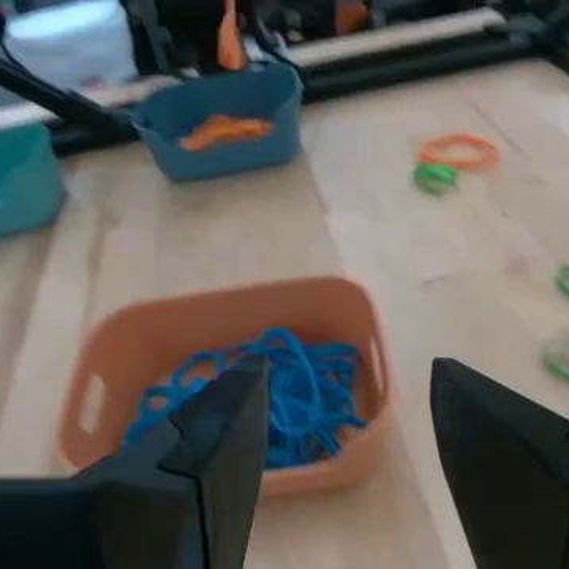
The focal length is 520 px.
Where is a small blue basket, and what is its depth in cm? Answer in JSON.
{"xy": [258, 94], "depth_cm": 53.0}
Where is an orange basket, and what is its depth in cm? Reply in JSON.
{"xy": [141, 342], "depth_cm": 29.5}
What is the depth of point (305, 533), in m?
0.24
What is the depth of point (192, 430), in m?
0.07
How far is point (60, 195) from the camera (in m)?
0.49
